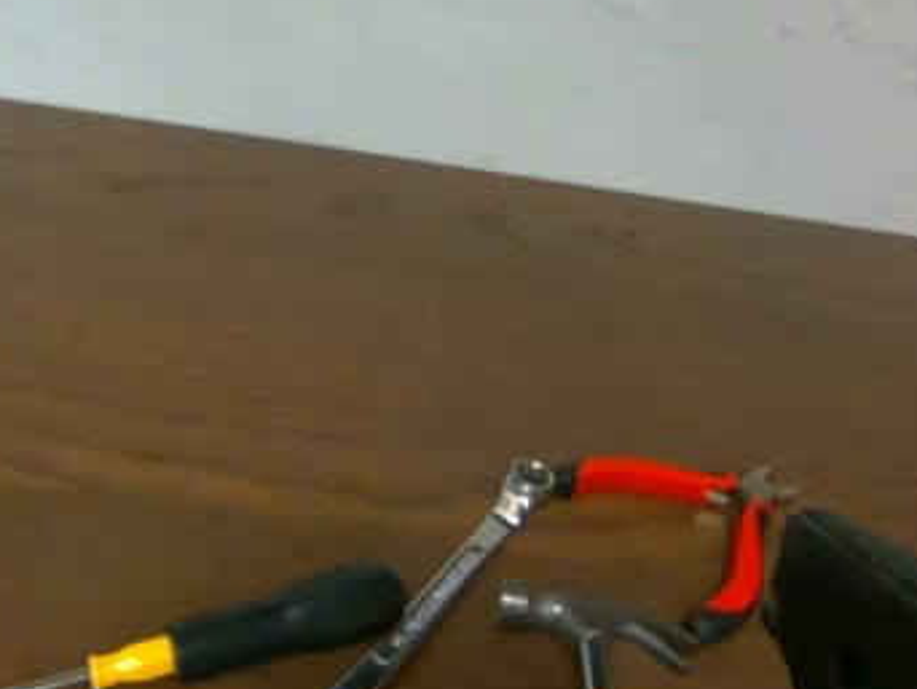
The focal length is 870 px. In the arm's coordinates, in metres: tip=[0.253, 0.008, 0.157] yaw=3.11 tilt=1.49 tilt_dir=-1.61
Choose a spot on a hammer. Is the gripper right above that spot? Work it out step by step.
Hammer: pixel (580, 617)
Going straight down, the gripper lands: below the picture
Error right in the picture ≈ 0.094 m
Error up in the picture ≈ 0.129 m
Picture right, in the arm's axes = (cos(yaw), sin(yaw)) = (cos(3.11), sin(3.11)) = (-1.000, 0.032)
Picture up, in the arm's axes = (-sin(yaw), cos(yaw)) = (-0.032, -1.000)
Move = error right * picture right + error up * picture up = 0.094 * (-1.000, 0.032) + 0.129 * (-0.032, -1.000) = (-0.098, -0.126) m
Goal = tip + move = (0.253, 0.008) + (-0.098, -0.126) = (0.155, -0.118) m
Distance to move = sqrt((-0.098)^2 + (-0.126)^2) = 0.160 m
Lined up (within 0.02 m)? 0.160 >= 0.02, so no
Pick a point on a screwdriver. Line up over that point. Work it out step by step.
Screwdriver: pixel (336, 607)
Going straight down, the gripper lands: below the picture
Error right in the picture ≈ 0.012 m
Error up in the picture ≈ 0.120 m
Picture right, in the arm's axes = (cos(yaw), sin(yaw)) = (cos(3.11), sin(3.11)) = (-1.000, 0.032)
Picture up, in the arm's axes = (-sin(yaw), cos(yaw)) = (-0.032, -1.000)
Move = error right * picture right + error up * picture up = 0.012 * (-1.000, 0.032) + 0.120 * (-0.032, -1.000) = (-0.016, -0.120) m
Goal = tip + move = (0.253, 0.008) + (-0.016, -0.120) = (0.237, -0.112) m
Distance to move = sqrt((-0.016)^2 + (-0.120)^2) = 0.121 m
Already lined up (within 0.02 m)? 0.121 >= 0.02, so no
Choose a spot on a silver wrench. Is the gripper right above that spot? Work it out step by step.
Silver wrench: pixel (526, 483)
Going straight down, the gripper lands: below the picture
Error right in the picture ≈ 0.088 m
Error up in the picture ≈ 0.196 m
Picture right, in the arm's axes = (cos(yaw), sin(yaw)) = (cos(3.11), sin(3.11)) = (-1.000, 0.032)
Picture up, in the arm's axes = (-sin(yaw), cos(yaw)) = (-0.032, -1.000)
Move = error right * picture right + error up * picture up = 0.088 * (-1.000, 0.032) + 0.196 * (-0.032, -1.000) = (-0.094, -0.193) m
Goal = tip + move = (0.253, 0.008) + (-0.094, -0.193) = (0.159, -0.185) m
Distance to move = sqrt((-0.094)^2 + (-0.193)^2) = 0.215 m
Lined up (within 0.02 m)? 0.215 >= 0.02, so no
